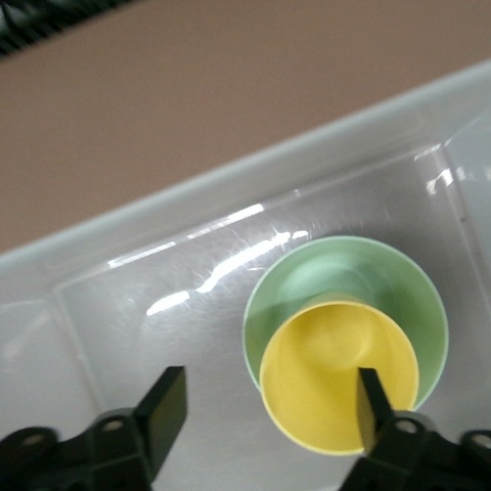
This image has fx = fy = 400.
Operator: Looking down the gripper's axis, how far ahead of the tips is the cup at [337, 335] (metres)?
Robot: Looks like 0.107 m.
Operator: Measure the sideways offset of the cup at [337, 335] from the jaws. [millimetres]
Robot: Roughly 38 mm right for the cup at [337, 335].
